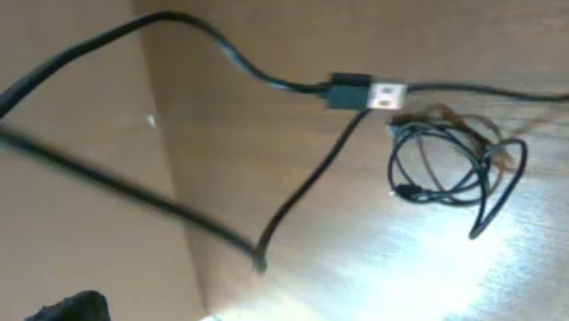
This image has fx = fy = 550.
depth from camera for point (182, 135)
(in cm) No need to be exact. 97 centimetres
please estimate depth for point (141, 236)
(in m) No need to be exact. 1.05 metres
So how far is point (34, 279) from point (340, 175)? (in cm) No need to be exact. 61 centimetres
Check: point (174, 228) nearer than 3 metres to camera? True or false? true
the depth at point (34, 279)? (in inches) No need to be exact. 38 inches
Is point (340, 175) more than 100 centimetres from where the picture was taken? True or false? false
